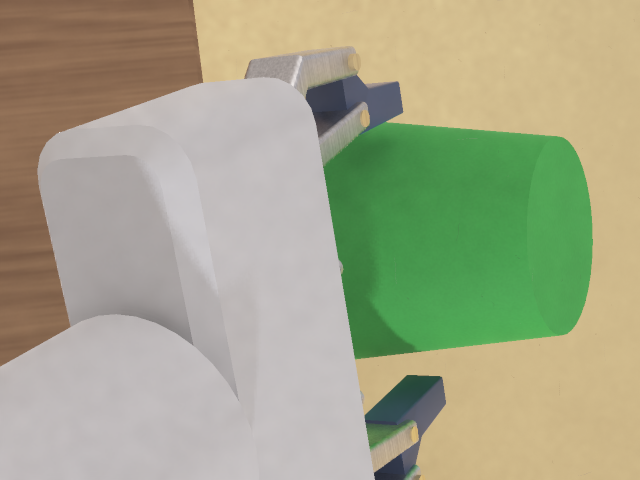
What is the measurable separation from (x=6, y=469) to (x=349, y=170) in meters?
0.18

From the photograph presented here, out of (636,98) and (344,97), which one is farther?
(636,98)

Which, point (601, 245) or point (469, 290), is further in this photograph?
point (601, 245)

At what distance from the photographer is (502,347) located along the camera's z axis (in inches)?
47.10

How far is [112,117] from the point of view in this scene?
0.26m

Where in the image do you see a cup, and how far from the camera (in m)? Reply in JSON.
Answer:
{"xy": [459, 237], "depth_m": 0.339}

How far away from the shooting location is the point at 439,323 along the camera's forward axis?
353 millimetres

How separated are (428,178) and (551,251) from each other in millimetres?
40

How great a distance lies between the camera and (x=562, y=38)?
4.174ft

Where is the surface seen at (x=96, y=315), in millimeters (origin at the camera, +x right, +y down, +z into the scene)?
(-47, 16, 261)

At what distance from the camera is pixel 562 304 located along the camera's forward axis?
356 mm

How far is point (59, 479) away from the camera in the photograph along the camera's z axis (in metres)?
0.21

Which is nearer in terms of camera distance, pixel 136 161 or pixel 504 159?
pixel 136 161

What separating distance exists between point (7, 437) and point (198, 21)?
3.430 feet

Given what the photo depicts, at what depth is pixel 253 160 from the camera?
0.861 feet

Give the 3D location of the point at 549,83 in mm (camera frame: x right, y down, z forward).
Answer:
(231, -157, 1260)

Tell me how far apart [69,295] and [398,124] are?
0.14 metres

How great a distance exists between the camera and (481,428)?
1177 millimetres
